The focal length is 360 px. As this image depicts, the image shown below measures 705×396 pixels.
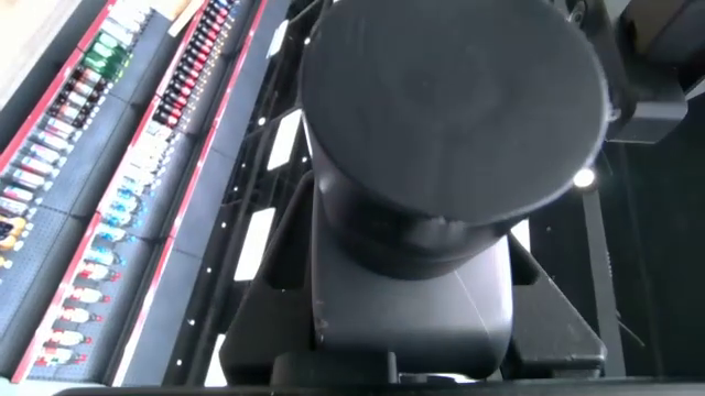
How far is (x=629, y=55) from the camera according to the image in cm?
19.6

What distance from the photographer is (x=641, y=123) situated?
18.5 centimetres

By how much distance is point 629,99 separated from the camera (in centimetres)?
18.6

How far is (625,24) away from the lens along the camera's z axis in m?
0.20

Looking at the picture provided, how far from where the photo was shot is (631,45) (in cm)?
19.8
